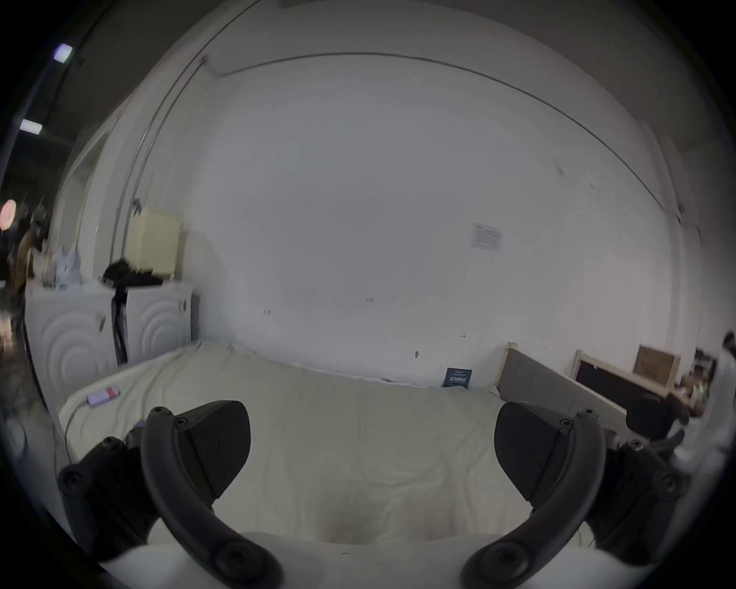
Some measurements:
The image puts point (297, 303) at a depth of 1.32 m.
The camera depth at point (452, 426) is 0.81 m.
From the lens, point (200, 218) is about 1.33 m away.
